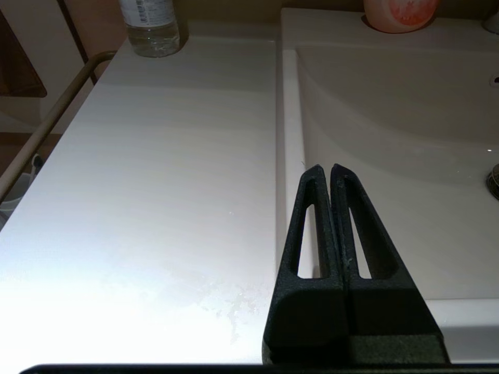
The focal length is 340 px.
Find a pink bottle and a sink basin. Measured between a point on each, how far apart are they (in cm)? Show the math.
Pink bottle: pixel (397, 16), depth ≈ 41.8 cm
Sink basin: pixel (429, 104), depth ≈ 45.4 cm
Gap in the image plane ≈ 11.5 cm
Depth gap = 45.4 − 41.8 = 3.6 cm
Distance = √(gap in the image plane² + depth gap²) = √(11.5² + 3.6²) = 12.1 cm
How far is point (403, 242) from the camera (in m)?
0.360
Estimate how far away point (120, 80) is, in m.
0.418
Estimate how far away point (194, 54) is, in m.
0.479
